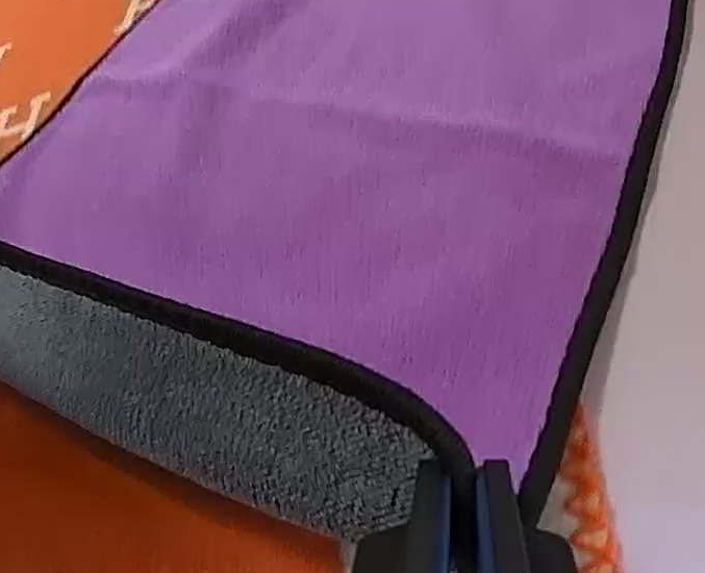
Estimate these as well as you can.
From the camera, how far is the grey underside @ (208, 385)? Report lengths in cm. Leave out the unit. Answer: 15.3
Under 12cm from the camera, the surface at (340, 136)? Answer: no
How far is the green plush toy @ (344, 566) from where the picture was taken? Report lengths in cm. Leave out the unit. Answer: not in view
